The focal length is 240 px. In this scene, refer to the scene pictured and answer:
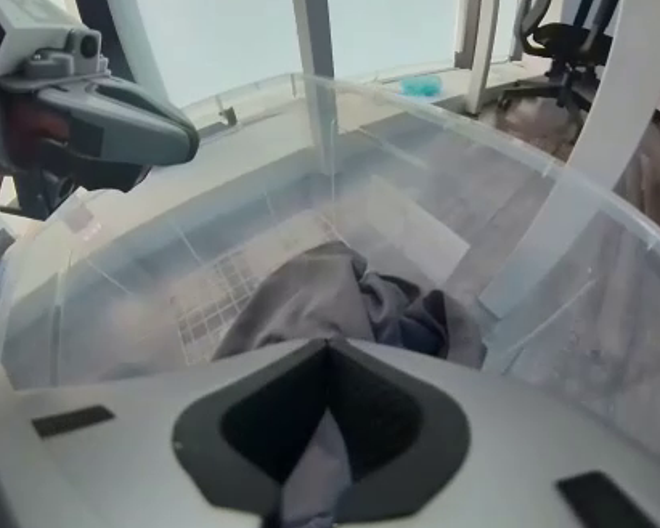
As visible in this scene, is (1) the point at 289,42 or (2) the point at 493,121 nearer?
(1) the point at 289,42

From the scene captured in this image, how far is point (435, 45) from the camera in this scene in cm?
94.3

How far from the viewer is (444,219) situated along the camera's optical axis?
0.850ft

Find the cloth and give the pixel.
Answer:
[320, 291]

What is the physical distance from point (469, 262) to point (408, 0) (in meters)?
1.274

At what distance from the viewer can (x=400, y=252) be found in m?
0.354

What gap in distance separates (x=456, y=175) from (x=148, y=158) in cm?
26.1

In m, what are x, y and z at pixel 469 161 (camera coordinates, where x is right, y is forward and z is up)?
(0.134, 0.198, 0.093)

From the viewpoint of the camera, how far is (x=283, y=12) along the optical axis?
536mm

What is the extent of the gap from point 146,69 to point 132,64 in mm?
48

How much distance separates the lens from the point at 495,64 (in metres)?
1.203

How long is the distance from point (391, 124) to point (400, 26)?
3.582ft

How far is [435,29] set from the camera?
0.863 meters

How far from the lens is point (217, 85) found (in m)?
0.633

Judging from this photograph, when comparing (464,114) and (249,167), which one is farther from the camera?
(464,114)

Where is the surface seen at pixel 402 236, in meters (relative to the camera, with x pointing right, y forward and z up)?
(0.102, 0.333, 0.037)

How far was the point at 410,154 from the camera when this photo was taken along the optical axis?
0.827 feet

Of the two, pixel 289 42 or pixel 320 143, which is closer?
pixel 320 143
